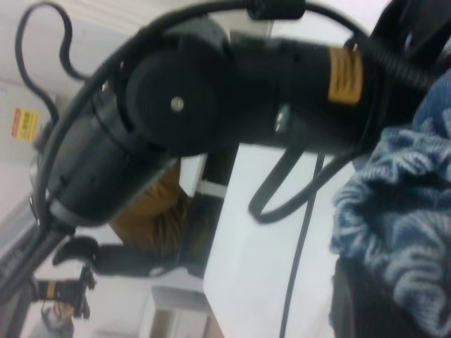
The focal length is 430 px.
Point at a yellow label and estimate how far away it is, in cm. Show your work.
Location: (25, 124)
Edge pixels: (21, 139), (28, 109)
Apparent size = √((28 − 21)² + (139 − 109)²) = 31 px
Actual size ≈ 21.9 cm
Distance = focal length × actual size / apparent size = 430 × 21.9 / 31 = 303.8 cm
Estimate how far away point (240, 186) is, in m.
0.815
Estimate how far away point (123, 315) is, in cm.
343.8
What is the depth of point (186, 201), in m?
2.087
